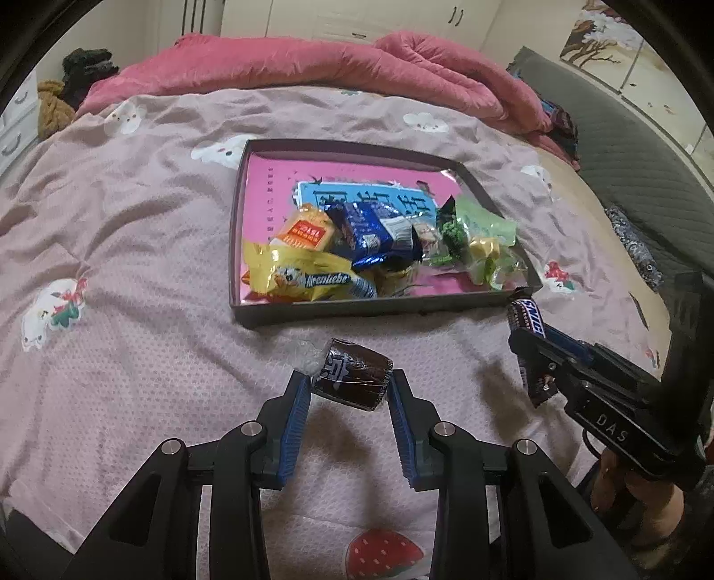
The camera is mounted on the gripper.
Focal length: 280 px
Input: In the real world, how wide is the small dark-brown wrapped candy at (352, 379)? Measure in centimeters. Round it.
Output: 3 cm
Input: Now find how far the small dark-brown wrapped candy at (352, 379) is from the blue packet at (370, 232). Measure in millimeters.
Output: 120 mm
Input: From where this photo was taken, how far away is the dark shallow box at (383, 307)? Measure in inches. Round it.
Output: 8 in
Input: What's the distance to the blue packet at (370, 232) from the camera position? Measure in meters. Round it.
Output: 0.19 m
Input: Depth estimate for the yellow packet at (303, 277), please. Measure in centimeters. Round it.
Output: 17 cm
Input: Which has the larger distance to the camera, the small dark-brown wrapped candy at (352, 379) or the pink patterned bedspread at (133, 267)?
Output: the pink patterned bedspread
